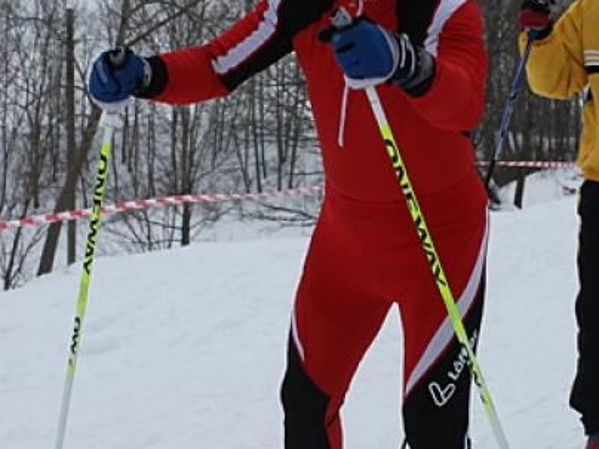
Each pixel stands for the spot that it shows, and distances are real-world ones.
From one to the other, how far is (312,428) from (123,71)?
48.1 inches

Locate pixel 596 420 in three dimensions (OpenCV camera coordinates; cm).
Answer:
(124, 82, 495)

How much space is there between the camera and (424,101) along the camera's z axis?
297 cm

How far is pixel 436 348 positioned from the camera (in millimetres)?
3258

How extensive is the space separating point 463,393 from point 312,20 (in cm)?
117

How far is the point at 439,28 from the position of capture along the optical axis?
321cm

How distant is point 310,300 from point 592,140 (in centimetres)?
189

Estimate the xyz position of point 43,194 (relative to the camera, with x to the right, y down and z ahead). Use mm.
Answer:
(-7952, -916, 38638)

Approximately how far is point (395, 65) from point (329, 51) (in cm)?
61

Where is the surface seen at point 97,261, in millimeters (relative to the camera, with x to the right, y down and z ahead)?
(-2139, 398, 13071)

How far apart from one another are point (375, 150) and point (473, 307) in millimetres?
519

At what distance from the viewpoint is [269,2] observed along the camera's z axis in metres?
3.60

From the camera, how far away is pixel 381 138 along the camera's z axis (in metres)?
3.29

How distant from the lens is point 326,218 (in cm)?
360

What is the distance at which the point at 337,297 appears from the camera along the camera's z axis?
360 centimetres

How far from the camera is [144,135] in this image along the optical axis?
47.5 m

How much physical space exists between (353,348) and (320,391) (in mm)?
165

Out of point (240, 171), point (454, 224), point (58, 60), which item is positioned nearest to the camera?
point (454, 224)

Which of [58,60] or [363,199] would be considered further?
[58,60]

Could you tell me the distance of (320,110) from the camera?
3.46 m

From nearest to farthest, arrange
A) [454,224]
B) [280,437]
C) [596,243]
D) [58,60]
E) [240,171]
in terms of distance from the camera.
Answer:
[454,224] → [596,243] → [280,437] → [58,60] → [240,171]

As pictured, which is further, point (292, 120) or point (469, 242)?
point (292, 120)

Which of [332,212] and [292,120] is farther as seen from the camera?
[292,120]
